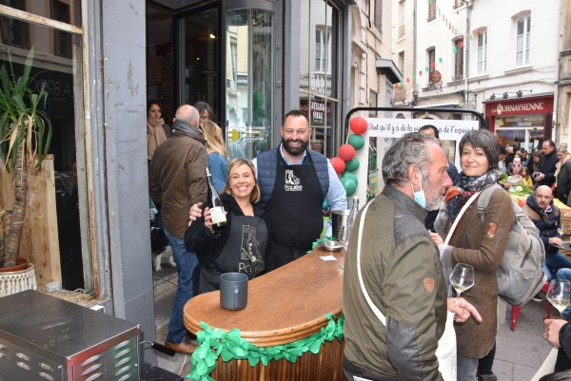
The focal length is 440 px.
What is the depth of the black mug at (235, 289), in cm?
210.7
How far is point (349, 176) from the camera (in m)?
6.383
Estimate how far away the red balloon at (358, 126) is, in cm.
614.1
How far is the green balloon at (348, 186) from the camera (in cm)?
620.3
